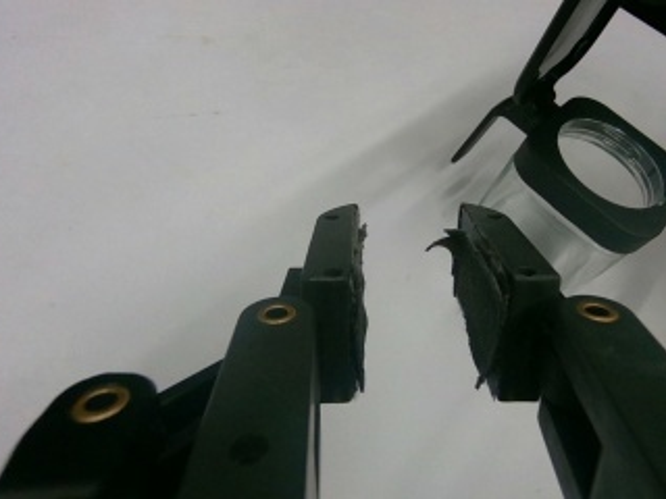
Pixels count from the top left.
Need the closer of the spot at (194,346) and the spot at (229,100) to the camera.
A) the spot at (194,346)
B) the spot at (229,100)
A
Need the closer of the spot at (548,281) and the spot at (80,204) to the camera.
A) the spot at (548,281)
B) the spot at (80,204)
A
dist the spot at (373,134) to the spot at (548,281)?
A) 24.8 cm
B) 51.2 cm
A
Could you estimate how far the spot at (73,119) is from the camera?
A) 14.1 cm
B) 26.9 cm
B
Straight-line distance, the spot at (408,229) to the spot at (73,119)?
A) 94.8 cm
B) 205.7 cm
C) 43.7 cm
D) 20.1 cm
D
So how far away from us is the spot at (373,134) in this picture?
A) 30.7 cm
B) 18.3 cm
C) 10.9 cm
A
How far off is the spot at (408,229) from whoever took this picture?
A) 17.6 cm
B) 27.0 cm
B
